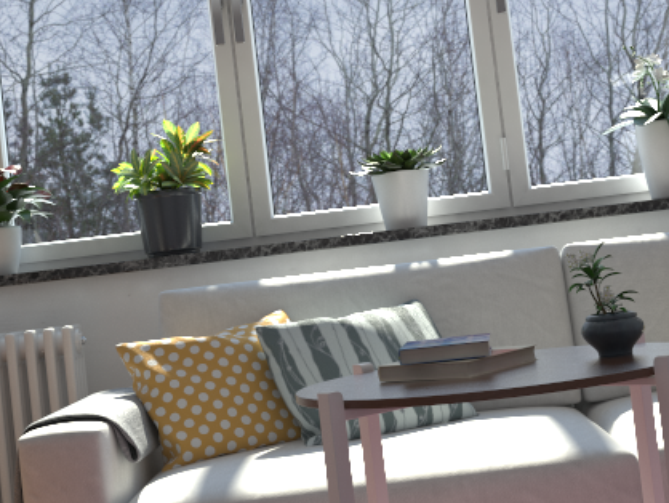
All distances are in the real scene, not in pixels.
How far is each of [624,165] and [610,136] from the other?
96 millimetres

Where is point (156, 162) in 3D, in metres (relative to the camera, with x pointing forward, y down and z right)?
(3.93, -0.25, -0.49)

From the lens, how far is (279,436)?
3.27 meters

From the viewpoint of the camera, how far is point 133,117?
13.8 feet

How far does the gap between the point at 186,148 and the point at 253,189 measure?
0.26m

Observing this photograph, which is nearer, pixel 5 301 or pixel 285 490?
pixel 285 490

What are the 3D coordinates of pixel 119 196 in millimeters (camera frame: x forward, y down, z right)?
(4219, -164, -634)

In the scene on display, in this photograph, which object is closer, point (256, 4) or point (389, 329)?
point (389, 329)

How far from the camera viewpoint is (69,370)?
3737 millimetres

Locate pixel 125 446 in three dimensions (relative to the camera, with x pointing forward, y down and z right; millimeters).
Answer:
(2929, 394, -424)

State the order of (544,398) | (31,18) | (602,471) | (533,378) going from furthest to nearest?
(31,18) > (544,398) > (602,471) > (533,378)

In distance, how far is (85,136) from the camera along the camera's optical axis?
13.8ft

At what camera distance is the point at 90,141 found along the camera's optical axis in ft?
13.8

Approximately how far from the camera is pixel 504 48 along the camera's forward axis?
415 centimetres

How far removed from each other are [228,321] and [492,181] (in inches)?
39.2

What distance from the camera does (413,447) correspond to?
299 cm

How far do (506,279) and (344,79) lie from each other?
3.10 feet

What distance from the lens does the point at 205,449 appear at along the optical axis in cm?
319

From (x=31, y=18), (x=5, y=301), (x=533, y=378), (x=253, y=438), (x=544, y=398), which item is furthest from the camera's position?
(x=31, y=18)

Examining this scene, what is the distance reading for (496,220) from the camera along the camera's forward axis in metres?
3.90

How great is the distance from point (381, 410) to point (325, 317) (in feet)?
4.43

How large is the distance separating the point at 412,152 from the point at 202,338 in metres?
0.94
